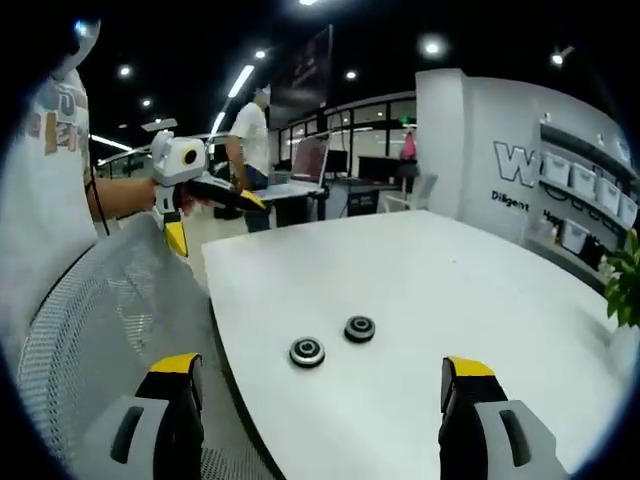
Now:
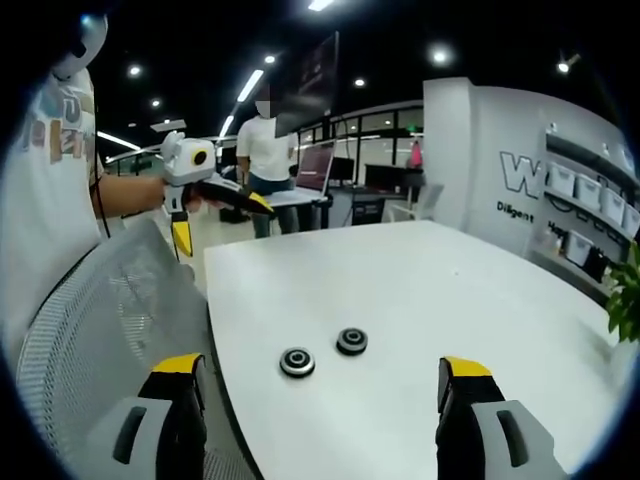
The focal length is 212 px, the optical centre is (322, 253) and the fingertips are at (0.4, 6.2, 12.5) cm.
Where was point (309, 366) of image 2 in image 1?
[319, 356]
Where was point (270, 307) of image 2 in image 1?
[274, 299]
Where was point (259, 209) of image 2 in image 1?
[251, 206]
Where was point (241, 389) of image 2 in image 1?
[251, 382]
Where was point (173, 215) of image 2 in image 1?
[165, 216]
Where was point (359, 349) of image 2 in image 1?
[367, 336]
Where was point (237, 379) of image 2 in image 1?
[247, 372]
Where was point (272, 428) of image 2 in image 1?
[285, 420]
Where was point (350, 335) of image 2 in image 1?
[358, 323]
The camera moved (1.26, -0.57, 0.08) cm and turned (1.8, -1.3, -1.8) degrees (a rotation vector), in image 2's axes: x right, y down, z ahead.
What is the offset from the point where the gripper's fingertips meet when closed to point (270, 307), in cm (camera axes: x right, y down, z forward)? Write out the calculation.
Same point in image 1: (274, 299)
Lens distortion: small
Without the rotation = (274, 299) rotated by (-1.8, 1.3, 1.8) degrees = (277, 304)
Disparity in x = 277 − 270 = 7 px, too small to triangulate
Depth by eye ≈ 35.4 cm
Right of the camera ≈ -9.1 cm
Down from the camera ≈ 9.4 cm
Offset = (right, down, depth) − fingertips = (-9.1, 9.4, 35.4) − (0.4, 6.2, 12.5) = (-9.5, 3.2, 22.9) cm
Would closing now pinch that exact spot? no
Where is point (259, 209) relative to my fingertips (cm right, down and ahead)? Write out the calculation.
Same point in image 1: (251, 206)
Lens distortion: small
Without the rotation = (251, 206) rotated by (-1.8, 1.3, 1.8) degrees = (258, 211)
Disparity in y = 211 − 209 = 2 px, too small to triangulate
Depth by eye ≈ 31.6 cm
Right of the camera ≈ -9.9 cm
Down from the camera ≈ -6.9 cm
Offset = (right, down, depth) − fingertips = (-9.9, -6.9, 31.6) − (0.4, 6.2, 12.5) = (-10.3, -13.1, 19.1) cm
Would closing now pinch that exact spot? no
